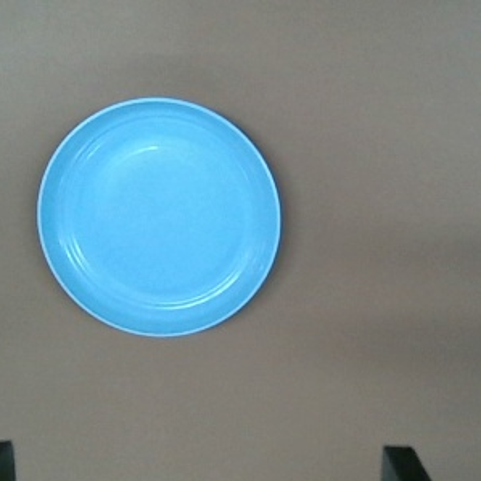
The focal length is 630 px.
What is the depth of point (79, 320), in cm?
55.1
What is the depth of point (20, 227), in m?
0.535
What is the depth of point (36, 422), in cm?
57.2
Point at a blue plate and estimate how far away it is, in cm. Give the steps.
Pixel: (156, 200)
Edge pixels: (39, 217), (279, 217)
Size in pixels = 279 - 39 = 240 px
True size ≈ 19.8 cm
Distance = focal length × true size / size in pixels = 630 × 19.8 / 240 = 52.0 cm
